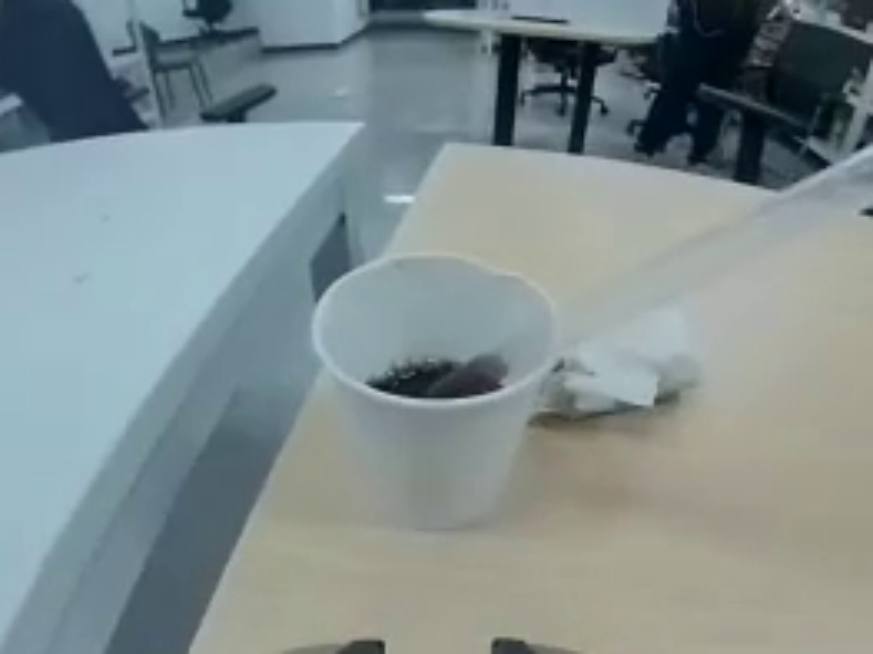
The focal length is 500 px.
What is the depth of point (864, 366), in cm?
23.2
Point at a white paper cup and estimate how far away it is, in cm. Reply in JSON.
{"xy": [436, 459], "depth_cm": 14.3}
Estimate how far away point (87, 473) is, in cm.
17.8
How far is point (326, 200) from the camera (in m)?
0.41
